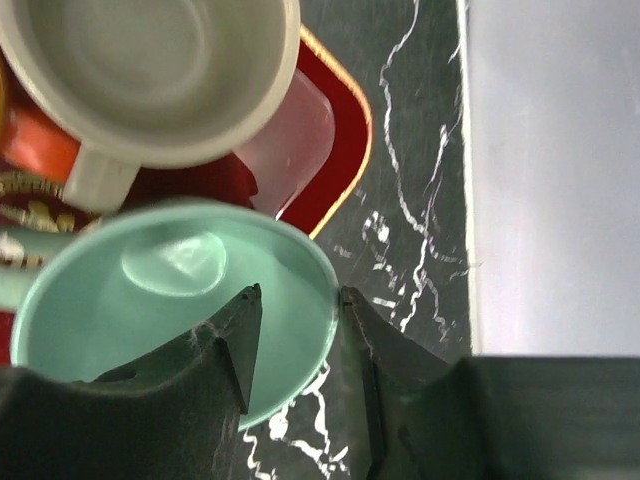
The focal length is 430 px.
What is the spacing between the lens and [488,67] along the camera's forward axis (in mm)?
225

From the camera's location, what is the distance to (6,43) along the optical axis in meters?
0.087

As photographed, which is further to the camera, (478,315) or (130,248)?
(478,315)

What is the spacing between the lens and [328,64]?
155 millimetres

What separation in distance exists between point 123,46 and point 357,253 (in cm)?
13.8

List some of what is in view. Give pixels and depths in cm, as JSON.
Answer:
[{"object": "wide teal-green cup", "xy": [145, 300], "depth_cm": 15.6}, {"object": "dark red tray", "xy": [339, 129], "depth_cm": 18.3}, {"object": "grey-olive cup", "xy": [145, 69], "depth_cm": 14.0}]

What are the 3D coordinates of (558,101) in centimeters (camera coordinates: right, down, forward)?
(10.8, -6.3, 19.5)

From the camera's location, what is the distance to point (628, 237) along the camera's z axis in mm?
189

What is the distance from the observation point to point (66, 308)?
0.418 feet

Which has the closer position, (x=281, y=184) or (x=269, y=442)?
(x=281, y=184)

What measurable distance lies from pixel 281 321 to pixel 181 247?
4.5cm

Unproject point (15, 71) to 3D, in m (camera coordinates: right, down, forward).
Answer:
(-0.064, -0.035, 0.090)

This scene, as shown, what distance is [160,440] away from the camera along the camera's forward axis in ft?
0.196

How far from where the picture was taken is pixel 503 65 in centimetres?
21.6

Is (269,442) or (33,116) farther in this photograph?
(269,442)

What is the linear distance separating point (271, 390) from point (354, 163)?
0.311ft

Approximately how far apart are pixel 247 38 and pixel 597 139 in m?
0.152

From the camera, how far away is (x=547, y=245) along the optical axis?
23.7 cm
